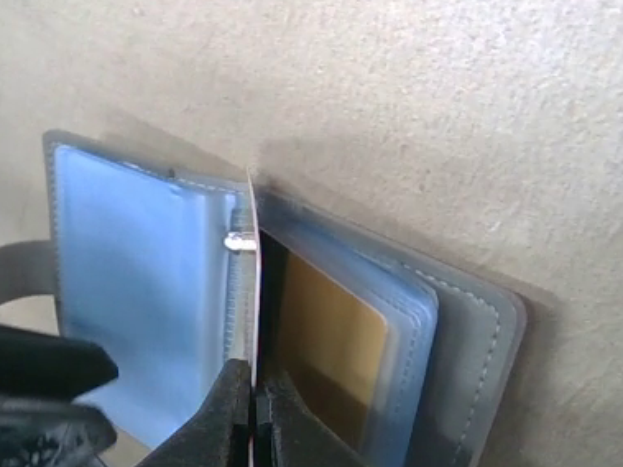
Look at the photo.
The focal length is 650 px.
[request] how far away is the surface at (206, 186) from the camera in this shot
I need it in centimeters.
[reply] 16.8 centimeters
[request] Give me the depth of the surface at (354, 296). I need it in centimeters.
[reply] 14.1 centimeters
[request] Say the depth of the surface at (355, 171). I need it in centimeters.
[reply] 14.6 centimeters
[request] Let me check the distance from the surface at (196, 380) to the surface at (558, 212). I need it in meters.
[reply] 0.111 meters
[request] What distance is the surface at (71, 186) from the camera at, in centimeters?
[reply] 19.2 centimeters
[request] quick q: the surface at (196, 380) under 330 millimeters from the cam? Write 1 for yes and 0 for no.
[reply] 1
